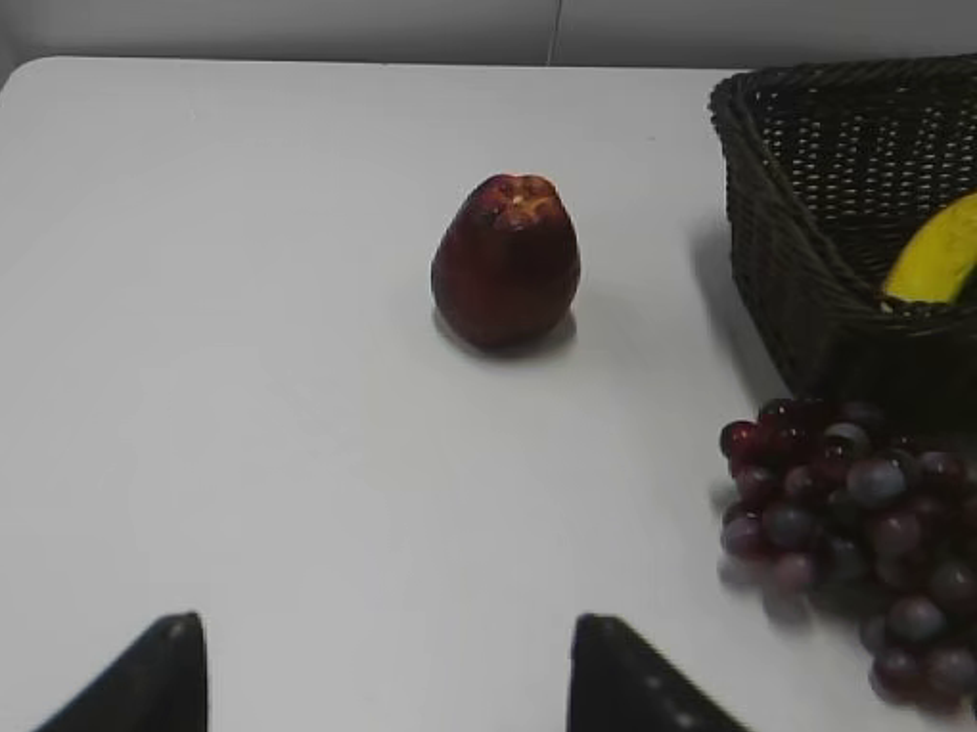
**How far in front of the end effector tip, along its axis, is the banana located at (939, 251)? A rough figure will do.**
approx. 35 centimeters

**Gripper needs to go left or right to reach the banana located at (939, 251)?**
right

